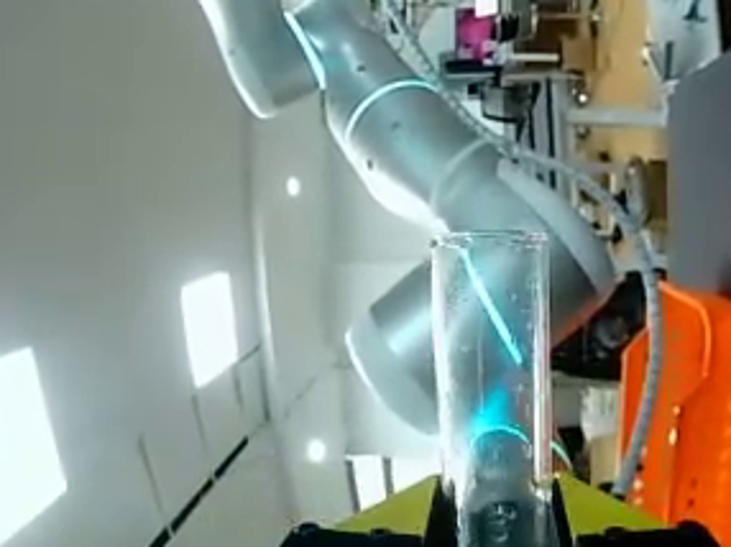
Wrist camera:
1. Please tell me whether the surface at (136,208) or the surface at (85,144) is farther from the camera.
The surface at (136,208)
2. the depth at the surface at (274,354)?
4.11 m
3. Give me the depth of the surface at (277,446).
4.07 m
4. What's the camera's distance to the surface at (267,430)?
3.99 m
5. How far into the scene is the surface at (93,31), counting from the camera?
2.10 m
